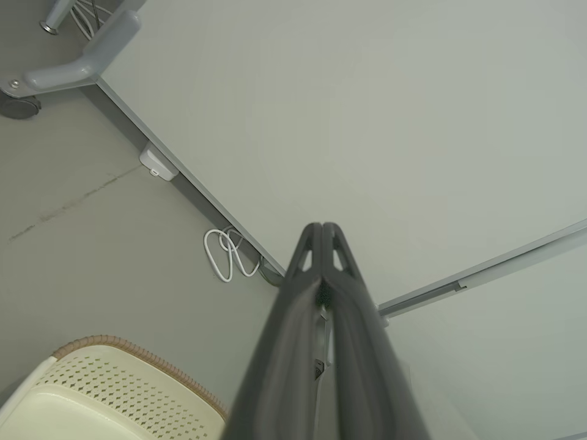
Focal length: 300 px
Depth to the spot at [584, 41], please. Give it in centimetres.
Depth: 47.6 centimetres.

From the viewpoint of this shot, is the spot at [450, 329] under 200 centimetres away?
Yes.

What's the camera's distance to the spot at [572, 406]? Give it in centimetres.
103.4 centimetres.

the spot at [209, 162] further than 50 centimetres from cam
Yes.

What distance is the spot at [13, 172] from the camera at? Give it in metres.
The depth is 0.540 metres.

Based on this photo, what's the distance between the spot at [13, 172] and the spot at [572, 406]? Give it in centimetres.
Close to 184.7 centimetres.

